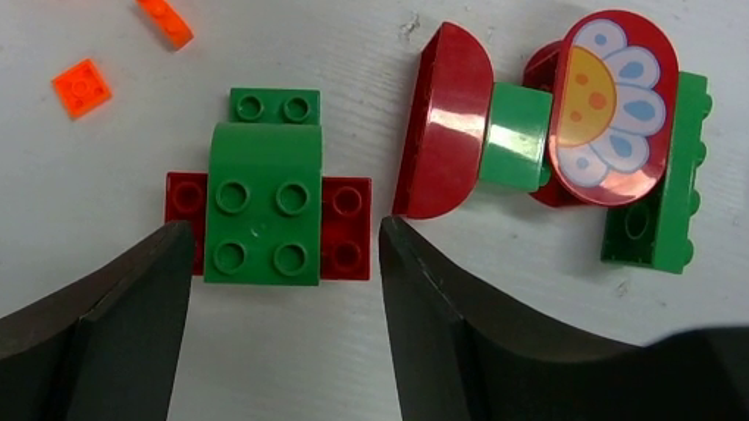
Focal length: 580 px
If the hand keeps moving straight where it points, how far until the fingertips are level with the small green brick at (294,107)? No need to be exact. Answer: Roughly 2 in.
Does the ray from the fingers go within 1 in of the small green brick at (294,107)? True or false? Answer: True.
